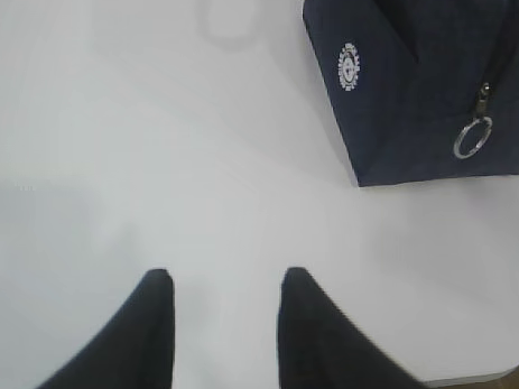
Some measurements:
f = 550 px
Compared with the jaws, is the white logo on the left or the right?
Pretty sure it's right.
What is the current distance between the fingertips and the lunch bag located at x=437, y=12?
24.2 cm.
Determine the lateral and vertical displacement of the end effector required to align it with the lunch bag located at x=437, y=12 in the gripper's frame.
Shift 11.5 cm to the right and 4.4 cm up.
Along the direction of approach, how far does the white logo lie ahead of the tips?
30.0 cm in the pointing direction.
